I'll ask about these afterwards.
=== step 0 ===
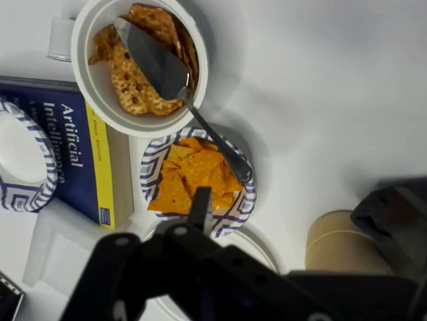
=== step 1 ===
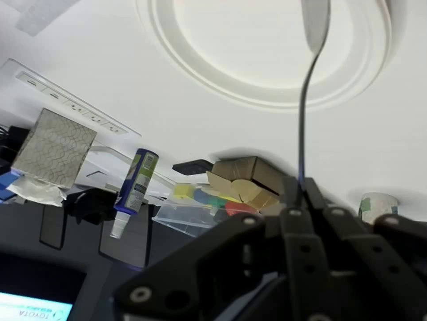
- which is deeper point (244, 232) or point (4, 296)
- That would be point (4, 296).
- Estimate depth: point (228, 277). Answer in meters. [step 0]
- Point (228, 277) sits about 0.085 m away.
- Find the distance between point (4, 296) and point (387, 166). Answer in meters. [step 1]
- 2.841 m or so.
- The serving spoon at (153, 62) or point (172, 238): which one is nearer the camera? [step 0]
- Point (172, 238) sits closer.
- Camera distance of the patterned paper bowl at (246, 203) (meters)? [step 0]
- About 0.391 m from the camera.
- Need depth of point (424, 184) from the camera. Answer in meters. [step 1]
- About 0.469 m.
